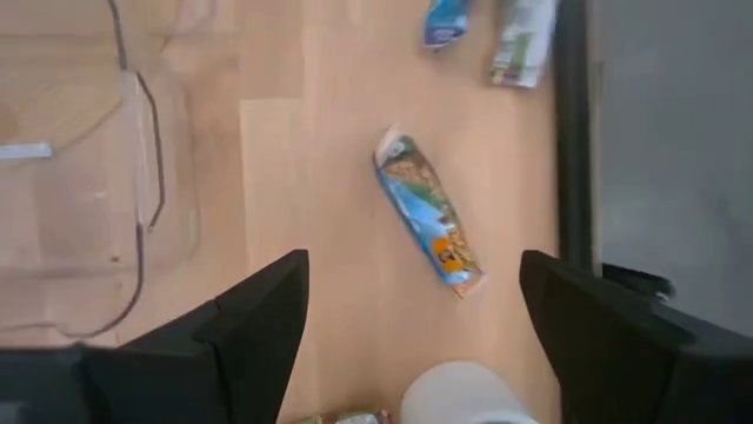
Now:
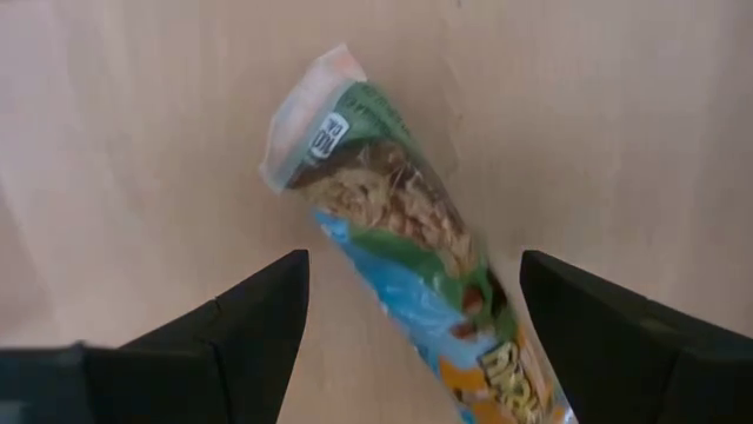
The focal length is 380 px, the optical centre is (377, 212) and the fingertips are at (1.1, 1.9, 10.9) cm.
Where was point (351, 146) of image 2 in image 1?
[404, 153]
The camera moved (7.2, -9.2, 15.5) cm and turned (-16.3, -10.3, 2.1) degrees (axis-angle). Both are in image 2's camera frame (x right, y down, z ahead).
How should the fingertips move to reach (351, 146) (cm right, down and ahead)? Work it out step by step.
In image 1: (404, 153)
Lens distortion: small
Without the rotation = (404, 153) rotated by (16.3, 10.3, -2.1) degrees = (476, 27)
Disparity in x = 476 - 351 = 125 px
Pixels from centre = 476 - 377 = 99 px
Depth = (focal length * move right - pixels from centre * move ahead) / disparity = (380 * 7.2 - 99 * 15.5) / 125 = (2736 - 1534.5) / 125 = 1201.5 / 125 = 9.6 cm
Right of the camera = (x - centre x) * depth / focal length = (351 - 377) * 9.6 / 380 = -0.7 cm
Down from the camera = (y - centre y) * depth / focal length = (146 - 212) * 9.6 / 380 = -1.7 cm
From the fingertips = (right, down, depth) - fingertips = (-0.7, -1.7, 9.6) - (1.1, 1.9, 10.9) = (-1.8, -3.6, -1.3) cm
Between the fingers? no
